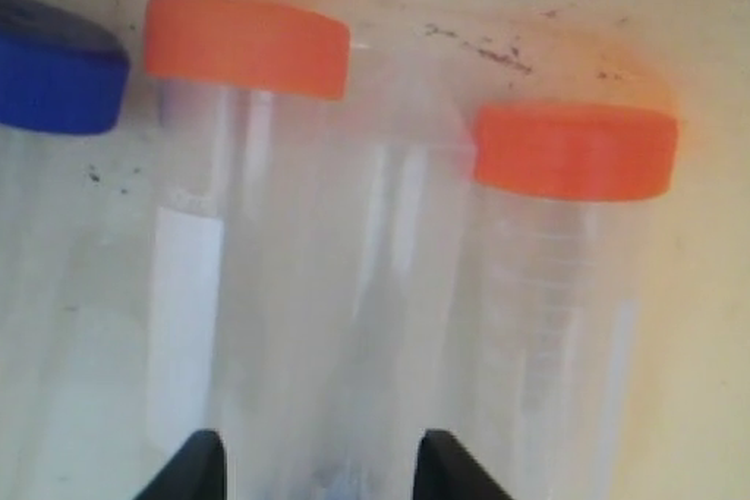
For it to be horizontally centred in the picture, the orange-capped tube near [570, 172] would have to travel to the left.
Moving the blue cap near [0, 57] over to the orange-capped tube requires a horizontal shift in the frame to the right.
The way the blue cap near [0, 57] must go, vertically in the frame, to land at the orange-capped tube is down.
